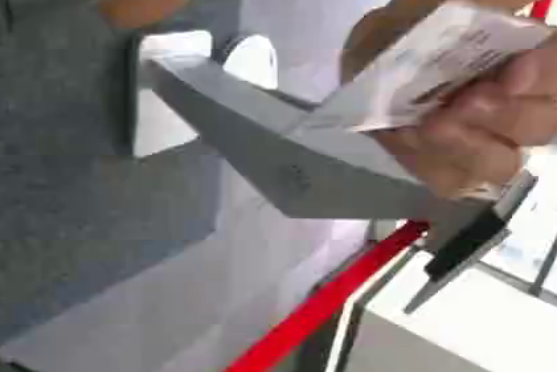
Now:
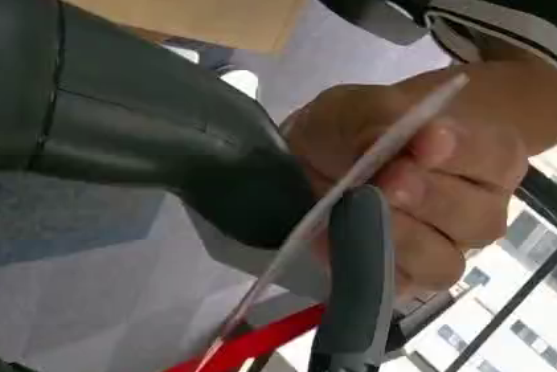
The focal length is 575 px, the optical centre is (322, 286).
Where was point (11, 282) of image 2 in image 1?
[107, 305]
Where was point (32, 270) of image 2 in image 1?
[122, 289]
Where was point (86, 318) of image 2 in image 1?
[182, 323]
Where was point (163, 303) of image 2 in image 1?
[245, 292]
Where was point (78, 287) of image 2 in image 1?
[167, 295]
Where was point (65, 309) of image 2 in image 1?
[161, 319]
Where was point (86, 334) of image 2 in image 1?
[186, 339]
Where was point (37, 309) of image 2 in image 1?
[137, 325]
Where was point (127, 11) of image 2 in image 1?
out of view
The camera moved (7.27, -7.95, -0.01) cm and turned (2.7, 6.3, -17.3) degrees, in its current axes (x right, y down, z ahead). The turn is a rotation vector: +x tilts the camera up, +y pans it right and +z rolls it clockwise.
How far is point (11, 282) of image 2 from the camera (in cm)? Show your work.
Match in image 1: (107, 305)
Lens distortion: small
Without the rotation = (107, 305) rotated by (-2.7, -6.3, 17.3) degrees = (33, 256)
Disparity in y = 256 - 282 = -26 px
Pixels from centre = 256 - 286 = -30 px
Depth = (focal length · move down - pixels from centre · move ahead) / disparity = (575 · (-7.95) - (-30) · (-0.01)) / (-26) = (-4571.25 - 0.3) / (-26) = -4571.55 / (-26) = 175.8 cm
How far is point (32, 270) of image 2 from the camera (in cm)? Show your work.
Match in image 1: (122, 289)
Lens distortion: small
Without the rotation = (122, 289) rotated by (-2.7, -6.3, 17.3) degrees = (54, 244)
Disparity in y = 244 - 270 = -26 px
Pixels from centre = 244 - 286 = -42 px
Depth = (focal length · move down - pixels from centre · move ahead) / disparity = (575 · (-7.95) - (-42) · (-0.01)) / (-26) = (-4571.25 - 0.42) / (-26) = -4571.67 / (-26) = 175.8 cm
